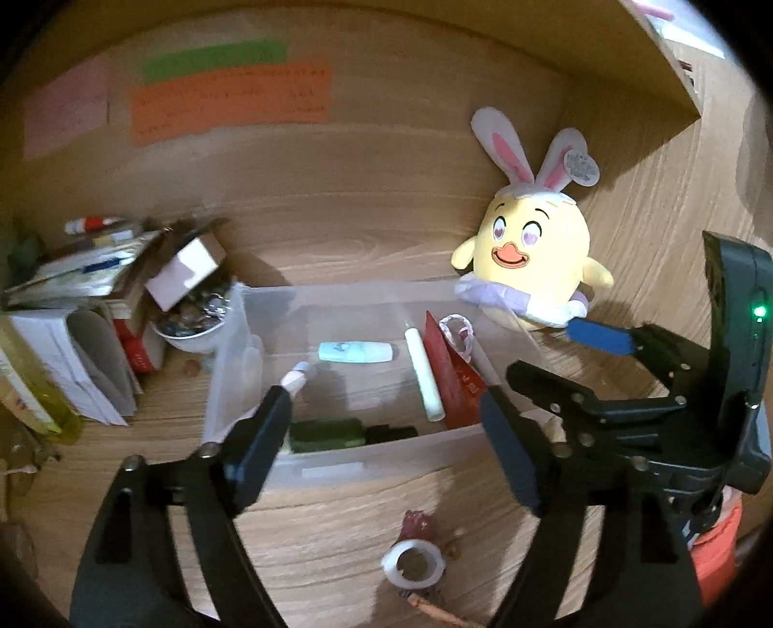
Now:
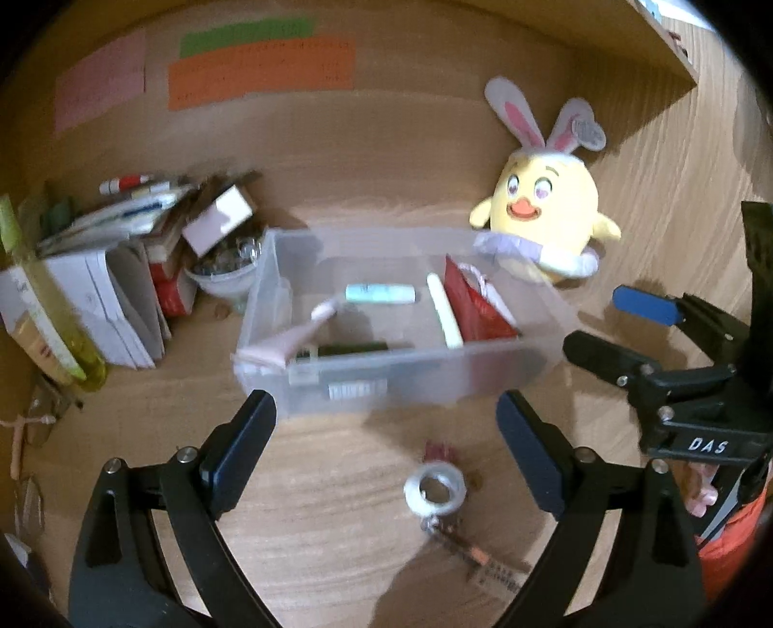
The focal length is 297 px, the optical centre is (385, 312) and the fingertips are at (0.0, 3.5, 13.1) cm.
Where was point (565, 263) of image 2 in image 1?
[553, 314]
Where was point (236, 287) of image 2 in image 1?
[204, 345]
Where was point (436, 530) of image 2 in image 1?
[415, 602]
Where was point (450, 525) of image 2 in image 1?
[428, 596]
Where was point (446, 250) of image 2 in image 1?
[426, 300]
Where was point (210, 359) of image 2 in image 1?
[182, 420]
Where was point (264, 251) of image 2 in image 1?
[232, 309]
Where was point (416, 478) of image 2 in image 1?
[392, 557]
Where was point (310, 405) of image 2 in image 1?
[285, 480]
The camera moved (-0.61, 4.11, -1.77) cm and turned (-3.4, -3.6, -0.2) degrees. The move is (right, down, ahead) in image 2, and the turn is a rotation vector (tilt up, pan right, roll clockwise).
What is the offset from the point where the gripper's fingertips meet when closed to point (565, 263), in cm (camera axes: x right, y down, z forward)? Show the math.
Match in image 1: (553, 314)
Lens distortion: too large to triangulate
Estimated depth ≈ 28.2 cm
Right of the camera ≈ 20.0 cm
Down from the camera ≈ -5.5 cm
From the fingertips = (right, down, depth) − fingertips = (20.0, -5.5, 28.2) − (0.0, 3.5, 13.1) = (20.0, -9.0, 15.1) cm
Between the fingers? no
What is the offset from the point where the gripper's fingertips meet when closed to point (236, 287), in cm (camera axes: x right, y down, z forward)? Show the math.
Match in image 1: (204, 345)
Lens distortion: too large to triangulate
Estimated depth ≈ 27.2 cm
Right of the camera ≈ -15.1 cm
Down from the camera ≈ -2.5 cm
From the fingertips = (right, down, depth) − fingertips = (-15.1, -2.5, 27.2) − (0.0, 3.5, 13.1) = (-15.1, -6.0, 14.1) cm
Between the fingers? no
